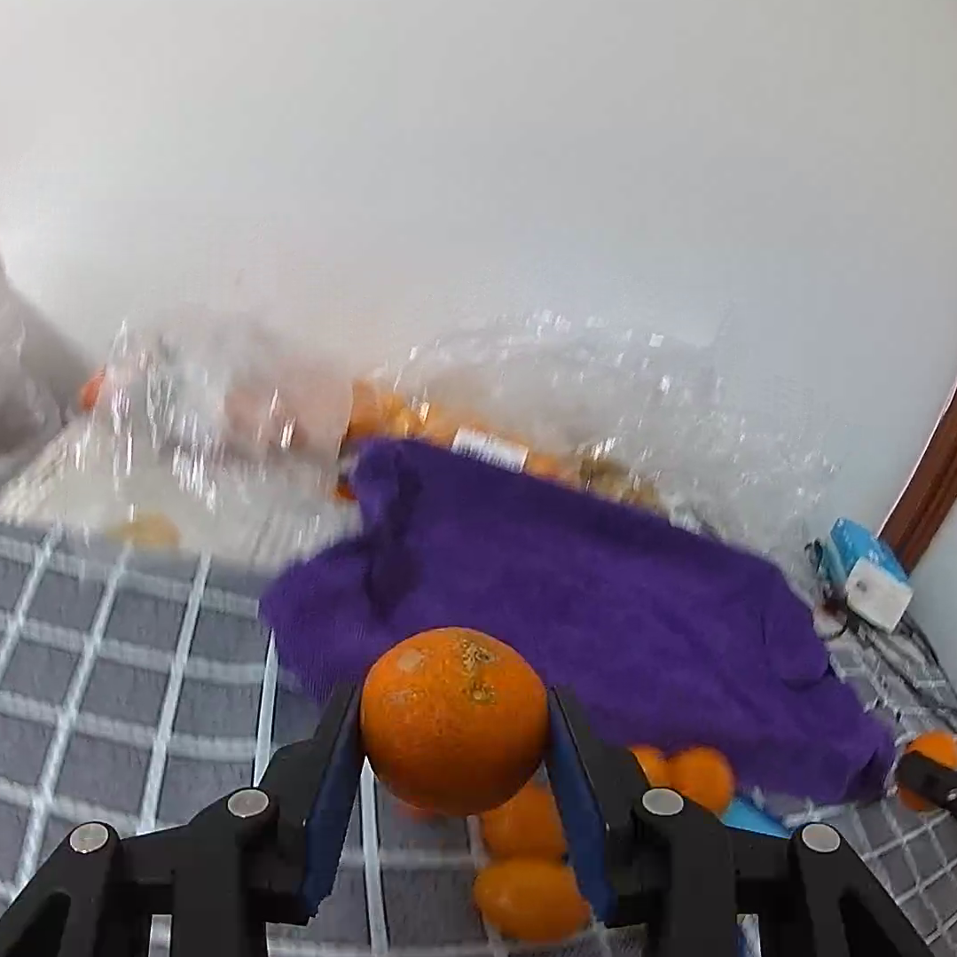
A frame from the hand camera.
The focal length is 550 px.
**Next: the purple towel located at 681,639 or the grey checked cloth located at 41,682, which is closer to the camera?**
The grey checked cloth

**How wide do my fingers need to spread to hold the large orange located at 454,706? Round it.**
4 cm

